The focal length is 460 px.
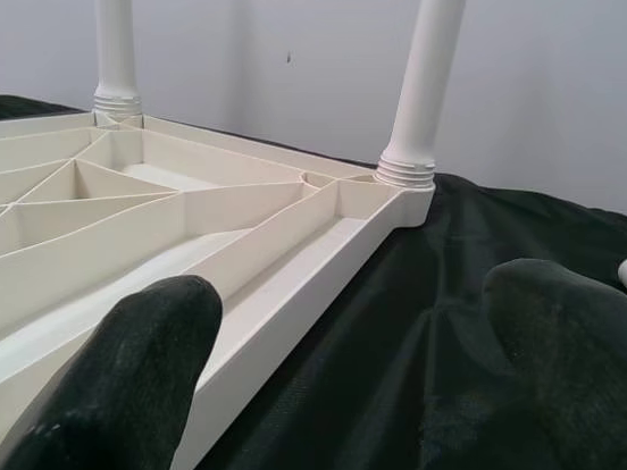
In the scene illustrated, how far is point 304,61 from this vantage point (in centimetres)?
61.4

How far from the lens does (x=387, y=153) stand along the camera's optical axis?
1.308 ft

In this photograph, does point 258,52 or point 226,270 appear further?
point 258,52

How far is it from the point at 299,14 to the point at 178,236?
1.354 ft

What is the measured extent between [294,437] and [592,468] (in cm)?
13.3

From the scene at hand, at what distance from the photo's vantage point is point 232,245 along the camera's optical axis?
25.2cm

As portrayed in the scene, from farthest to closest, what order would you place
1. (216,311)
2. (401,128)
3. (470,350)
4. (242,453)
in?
(401,128) > (470,350) > (242,453) > (216,311)

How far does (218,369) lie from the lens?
0.535 ft

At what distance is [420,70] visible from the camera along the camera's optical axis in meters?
0.361

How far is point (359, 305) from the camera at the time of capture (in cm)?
27.3

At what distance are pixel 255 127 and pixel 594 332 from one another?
2.046ft

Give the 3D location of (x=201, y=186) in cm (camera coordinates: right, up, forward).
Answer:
(-10.5, 4.6, 43.4)

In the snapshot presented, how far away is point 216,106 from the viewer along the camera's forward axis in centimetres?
66.0

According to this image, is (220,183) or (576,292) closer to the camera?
(576,292)

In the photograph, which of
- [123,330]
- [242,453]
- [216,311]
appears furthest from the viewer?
[242,453]

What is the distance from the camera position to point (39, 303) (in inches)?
8.89

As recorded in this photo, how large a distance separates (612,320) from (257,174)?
37.9cm

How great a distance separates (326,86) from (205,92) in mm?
179

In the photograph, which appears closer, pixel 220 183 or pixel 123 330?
pixel 123 330

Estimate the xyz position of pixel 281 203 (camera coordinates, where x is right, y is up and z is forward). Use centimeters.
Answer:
(-2.6, 2.5, 36.8)

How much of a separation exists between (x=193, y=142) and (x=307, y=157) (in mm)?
115

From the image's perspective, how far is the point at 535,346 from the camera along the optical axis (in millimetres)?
81

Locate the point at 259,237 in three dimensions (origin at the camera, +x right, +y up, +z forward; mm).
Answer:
(-33, -2, 279)
